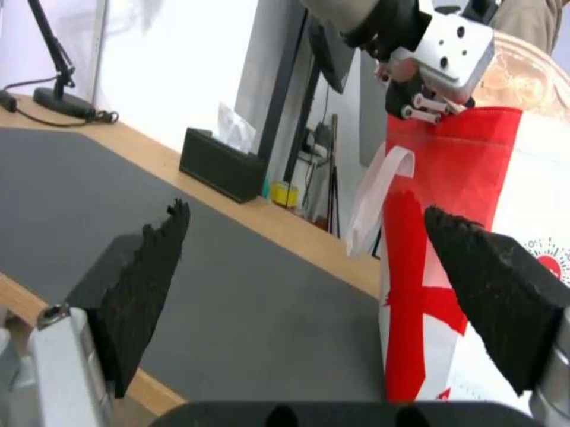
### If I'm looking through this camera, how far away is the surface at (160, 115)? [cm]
99.0 cm

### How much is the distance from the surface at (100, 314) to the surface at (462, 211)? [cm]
28.4 cm

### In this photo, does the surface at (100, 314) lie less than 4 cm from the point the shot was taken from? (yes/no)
no

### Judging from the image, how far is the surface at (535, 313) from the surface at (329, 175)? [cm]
294.5 cm

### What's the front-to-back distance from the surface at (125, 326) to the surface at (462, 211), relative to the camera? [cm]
17.9 cm

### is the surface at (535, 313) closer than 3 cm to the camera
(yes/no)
no

